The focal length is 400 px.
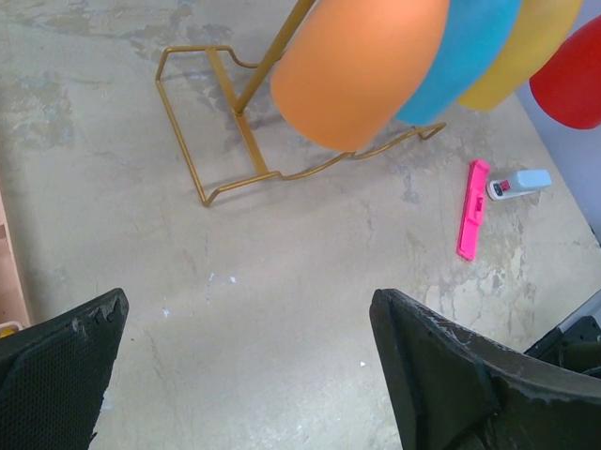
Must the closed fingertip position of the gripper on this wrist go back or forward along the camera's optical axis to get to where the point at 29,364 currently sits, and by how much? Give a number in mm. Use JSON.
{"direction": "back", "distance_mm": 62}

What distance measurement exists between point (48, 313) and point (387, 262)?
353mm

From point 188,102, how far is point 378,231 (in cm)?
26.6

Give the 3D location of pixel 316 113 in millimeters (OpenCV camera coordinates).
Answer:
(9, -66, 240)

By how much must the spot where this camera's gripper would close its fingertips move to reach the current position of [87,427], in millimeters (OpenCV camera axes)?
(-46, 33, -34)

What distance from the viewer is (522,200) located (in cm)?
64.3

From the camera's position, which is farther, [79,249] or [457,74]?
[79,249]

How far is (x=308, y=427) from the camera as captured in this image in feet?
1.25

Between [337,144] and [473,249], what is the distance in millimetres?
365

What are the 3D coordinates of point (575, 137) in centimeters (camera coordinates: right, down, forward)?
(47.7, -15.3, 72.4)

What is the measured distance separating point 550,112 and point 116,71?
43.2cm

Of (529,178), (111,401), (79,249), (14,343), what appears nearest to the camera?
(14,343)

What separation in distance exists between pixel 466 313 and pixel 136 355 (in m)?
0.39

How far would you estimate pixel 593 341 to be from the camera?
0.59 m

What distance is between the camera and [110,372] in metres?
0.13

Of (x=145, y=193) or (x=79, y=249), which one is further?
(x=145, y=193)

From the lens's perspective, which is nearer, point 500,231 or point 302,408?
point 302,408

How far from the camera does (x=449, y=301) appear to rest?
0.51 metres

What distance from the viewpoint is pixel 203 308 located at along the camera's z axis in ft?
1.22

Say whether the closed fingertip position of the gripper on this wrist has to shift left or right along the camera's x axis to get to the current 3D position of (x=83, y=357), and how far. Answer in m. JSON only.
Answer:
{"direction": "left", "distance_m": 0.046}

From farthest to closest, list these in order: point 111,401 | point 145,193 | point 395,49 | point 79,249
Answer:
point 145,193 → point 79,249 → point 111,401 → point 395,49

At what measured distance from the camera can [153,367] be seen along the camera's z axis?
0.34m

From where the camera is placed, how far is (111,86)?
400 mm

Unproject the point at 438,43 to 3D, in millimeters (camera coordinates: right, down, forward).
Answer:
(73, -96, 218)

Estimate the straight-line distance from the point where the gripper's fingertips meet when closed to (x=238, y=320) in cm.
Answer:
24.9

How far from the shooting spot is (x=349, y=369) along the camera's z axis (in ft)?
1.38

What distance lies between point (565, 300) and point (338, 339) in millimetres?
400
